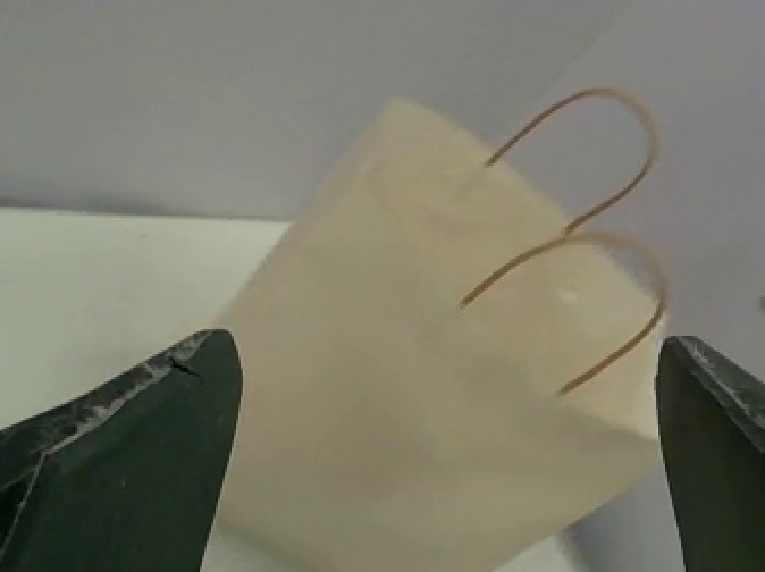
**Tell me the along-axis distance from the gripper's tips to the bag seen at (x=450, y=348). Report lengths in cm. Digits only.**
21.2

